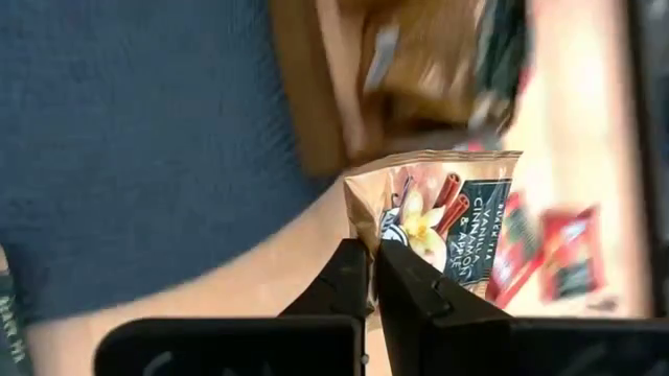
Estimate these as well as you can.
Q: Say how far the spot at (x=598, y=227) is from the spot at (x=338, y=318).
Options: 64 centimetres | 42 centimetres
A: 42 centimetres
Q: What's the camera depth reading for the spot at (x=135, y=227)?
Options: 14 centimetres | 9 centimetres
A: 14 centimetres
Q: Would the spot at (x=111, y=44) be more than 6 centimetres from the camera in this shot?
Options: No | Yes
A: Yes
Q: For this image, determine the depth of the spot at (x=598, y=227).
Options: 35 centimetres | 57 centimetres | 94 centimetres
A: 35 centimetres
